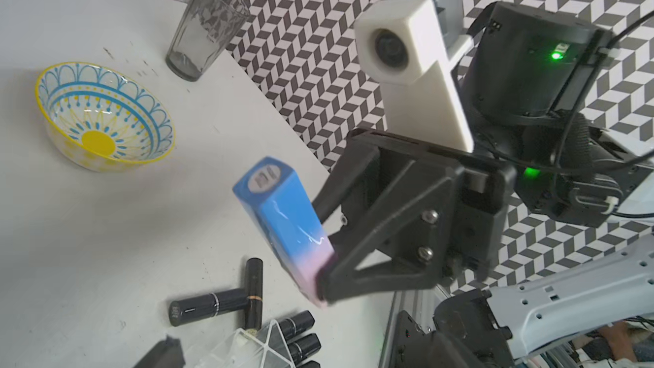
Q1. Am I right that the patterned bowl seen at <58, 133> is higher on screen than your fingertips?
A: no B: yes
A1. B: yes

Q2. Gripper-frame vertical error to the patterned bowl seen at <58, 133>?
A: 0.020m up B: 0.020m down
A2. B: 0.020m down

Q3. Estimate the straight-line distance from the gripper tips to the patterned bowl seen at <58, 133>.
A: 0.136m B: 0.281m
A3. B: 0.281m

